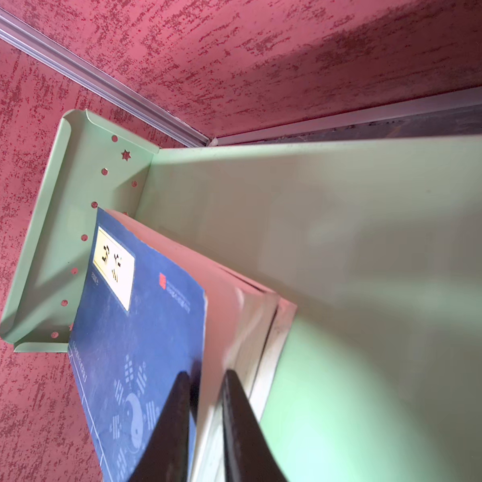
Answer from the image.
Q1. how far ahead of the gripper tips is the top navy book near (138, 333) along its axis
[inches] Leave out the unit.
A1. 1.7

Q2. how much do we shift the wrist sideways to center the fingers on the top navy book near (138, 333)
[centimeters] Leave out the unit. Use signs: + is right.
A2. -3.4

